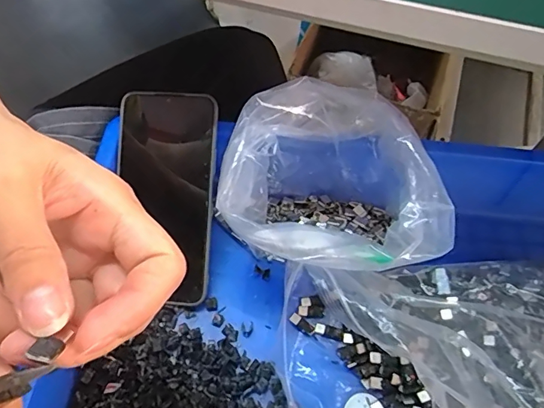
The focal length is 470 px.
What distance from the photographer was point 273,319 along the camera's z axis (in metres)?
0.36

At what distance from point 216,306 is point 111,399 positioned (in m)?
0.10

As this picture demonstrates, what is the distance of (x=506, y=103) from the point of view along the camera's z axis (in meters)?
1.19

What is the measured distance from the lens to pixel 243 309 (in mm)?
361

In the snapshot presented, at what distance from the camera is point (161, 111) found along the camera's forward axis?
359 millimetres

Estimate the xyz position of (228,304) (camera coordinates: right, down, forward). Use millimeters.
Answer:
(-34, 79, 362)

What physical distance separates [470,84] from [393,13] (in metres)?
1.09

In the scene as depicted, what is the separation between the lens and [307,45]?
1.07 m

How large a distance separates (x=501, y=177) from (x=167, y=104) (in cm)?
26.5

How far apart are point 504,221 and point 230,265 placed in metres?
0.23

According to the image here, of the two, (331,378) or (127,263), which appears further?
(331,378)

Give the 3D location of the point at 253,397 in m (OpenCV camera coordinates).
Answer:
(-0.013, 0.135, 0.326)

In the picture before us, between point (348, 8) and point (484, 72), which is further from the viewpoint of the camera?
point (484, 72)

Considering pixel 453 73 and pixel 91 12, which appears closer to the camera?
pixel 453 73

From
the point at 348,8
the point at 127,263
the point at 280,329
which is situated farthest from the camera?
the point at 280,329

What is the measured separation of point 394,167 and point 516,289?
0.12 meters

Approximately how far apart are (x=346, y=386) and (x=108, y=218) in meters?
0.24

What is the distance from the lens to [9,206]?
15.0cm

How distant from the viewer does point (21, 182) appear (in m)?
0.15

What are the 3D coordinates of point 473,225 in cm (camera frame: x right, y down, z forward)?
(16.8, 1.8, 40.2)

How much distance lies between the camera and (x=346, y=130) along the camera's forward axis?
34.6 centimetres

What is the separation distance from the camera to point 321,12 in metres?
0.26

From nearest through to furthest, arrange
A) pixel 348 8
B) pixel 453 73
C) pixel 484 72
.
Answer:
pixel 348 8 → pixel 453 73 → pixel 484 72
